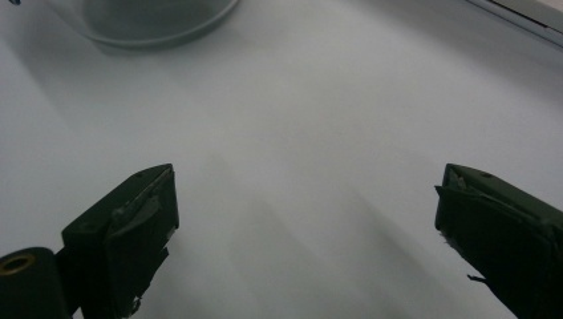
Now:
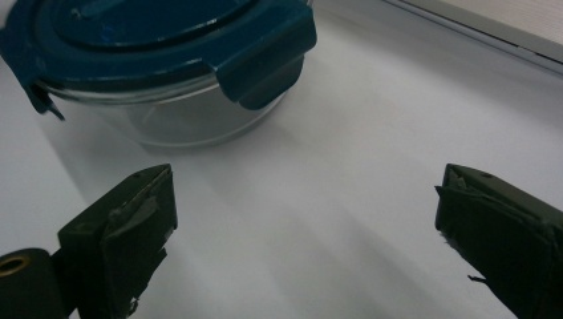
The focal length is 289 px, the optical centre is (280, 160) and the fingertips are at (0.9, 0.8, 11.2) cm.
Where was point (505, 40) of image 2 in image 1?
[532, 19]
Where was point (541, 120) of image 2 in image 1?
out of view
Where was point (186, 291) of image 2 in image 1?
[187, 281]
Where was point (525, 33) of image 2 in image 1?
[557, 12]
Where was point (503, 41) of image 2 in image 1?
[530, 20]
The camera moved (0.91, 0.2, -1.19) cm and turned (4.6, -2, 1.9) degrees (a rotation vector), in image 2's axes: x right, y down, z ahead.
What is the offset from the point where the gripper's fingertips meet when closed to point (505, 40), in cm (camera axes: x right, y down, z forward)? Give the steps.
Same point in image 1: (532, 19)
Lens distortion: small
With the camera's turn undone = (532, 19) rotated by (-4.6, 2, -1.9) degrees = (536, 35)
Parallax in x = 536 - 505 = 31 px
Pixels from centre = 536 - 280 = 256 px
Depth = (focal length × move right - pixels from centre × move ahead) / parallax = (289 × 0.91 - 256 × (-1.19)) / 31 = (262.99 - (-304.64)) / 31 = 567.63 / 31 = 18.3 cm
Right of the camera ≈ 14.4 cm
Down from the camera ≈ -7.7 cm
From the fingertips = (right, down, depth) - fingertips = (14.4, -7.7, 18.3) - (0.9, 0.8, 11.2) = (13.5, -8.5, 7.1) cm
Is that point where the fingertips would close? no
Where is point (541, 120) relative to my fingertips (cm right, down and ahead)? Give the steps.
Same point in image 1: out of view, so can't triangulate
Estimated depth ≈ 15.8 cm
Right of the camera = (x - centre x) × depth / focal length = (541 - 280) × 15.8 / 289 = 14.3 cm
Down from the camera = (y - centre y) × depth / focal length = (120 - 160) × 15.8 / 289 = -2.2 cm
From the fingertips = (right, down, depth) - fingertips = (14.3, -2.2, 15.8) - (0.9, 0.8, 11.2) = (13.4, -3.0, 4.6) cm
Is that point where the fingertips would close? no
